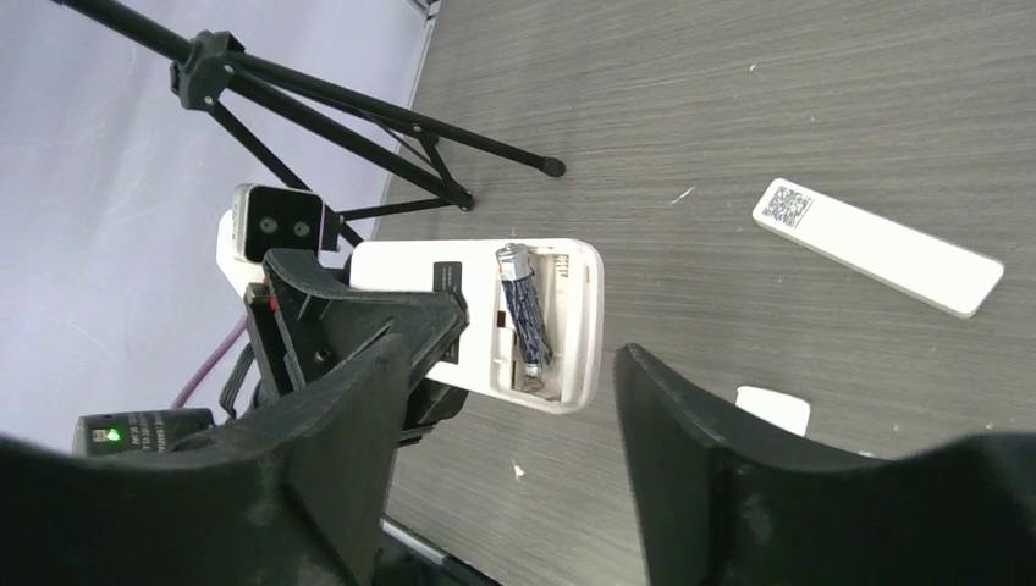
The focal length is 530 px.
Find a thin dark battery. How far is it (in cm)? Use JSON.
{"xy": [512, 255], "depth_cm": 16.6}
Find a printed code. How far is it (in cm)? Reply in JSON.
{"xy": [789, 204], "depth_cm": 38.4}
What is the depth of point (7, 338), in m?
0.502
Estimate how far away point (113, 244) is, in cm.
55.7
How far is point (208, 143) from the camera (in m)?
0.622
